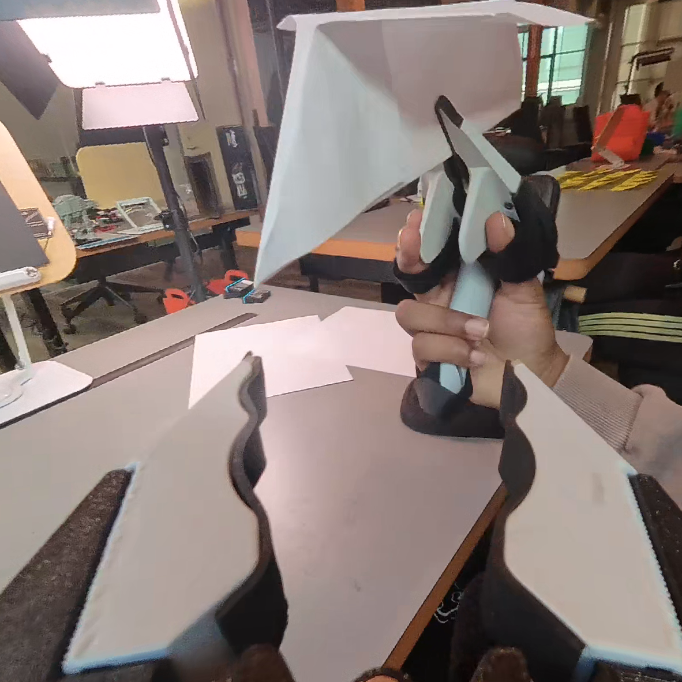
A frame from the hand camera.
I'm checking: the spot at <515, 526> further than 51 mm from the camera?
[1] Yes
[2] No
[1] Yes
I'm checking: the spot at <308, 426> further than 400 mm from the camera?
[1] Yes
[2] No
[1] Yes
I'm checking: the spot at <145, 288> further than 1400 mm from the camera?
[1] No
[2] Yes
[2] Yes
I'm checking: the spot at <217, 288> further than 3000 mm from the camera?
[1] Yes
[2] No
[2] No
I'm checking: the spot at <171, 318> further than 600 mm from the camera?
[1] No
[2] Yes
[2] Yes
I'm checking: the spot at <493, 359> further than 640 mm from the camera?
[1] No
[2] Yes
[1] No
